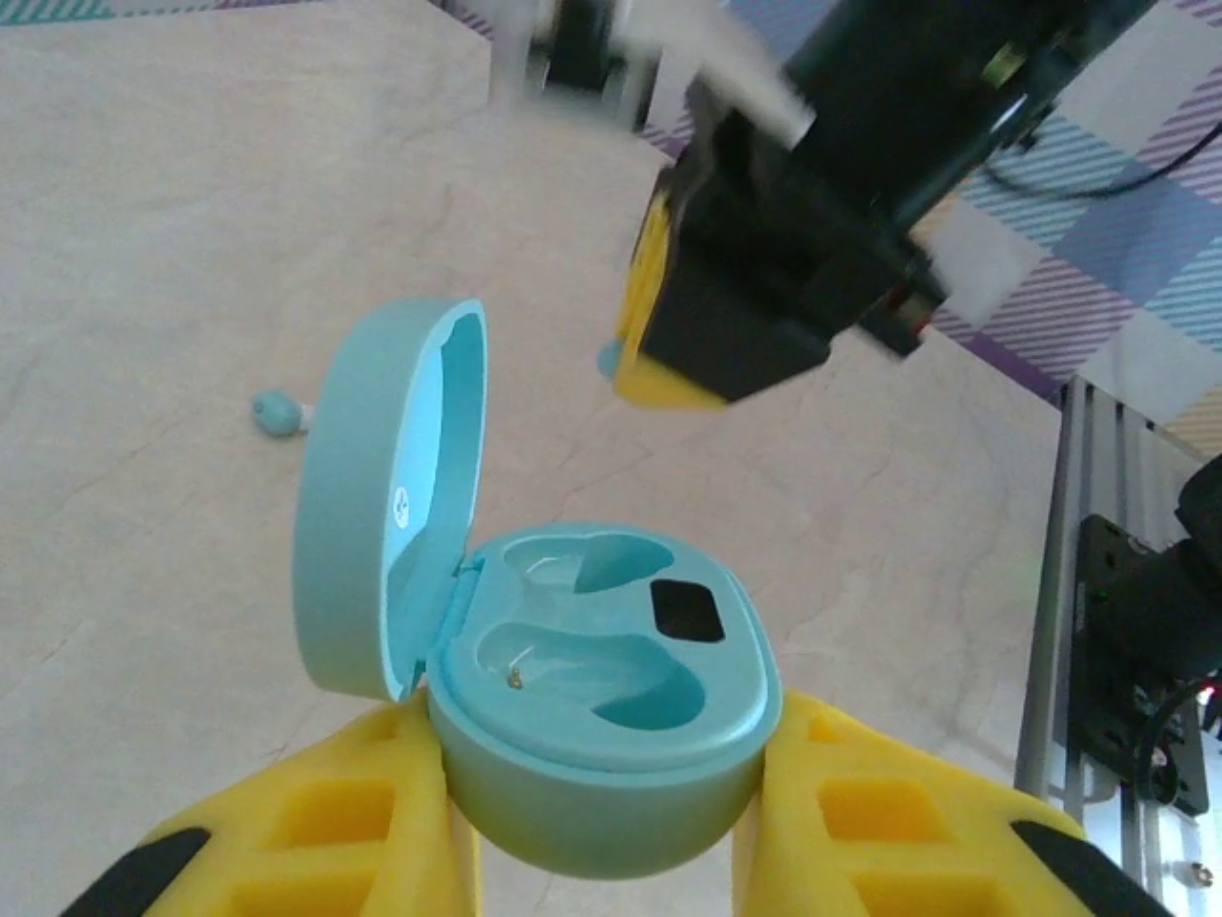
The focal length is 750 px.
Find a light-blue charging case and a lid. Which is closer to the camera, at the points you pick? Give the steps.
Light-blue charging case: at (596, 658), depth ~ 8.6 cm
Lid: at (396, 434), depth ~ 6.5 cm
Depths: 6.5 < 8.6
Closer: lid
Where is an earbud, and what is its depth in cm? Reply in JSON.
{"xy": [281, 415], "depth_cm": 32.1}
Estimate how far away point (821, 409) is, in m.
0.490
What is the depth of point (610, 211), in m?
0.568
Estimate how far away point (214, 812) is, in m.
0.063
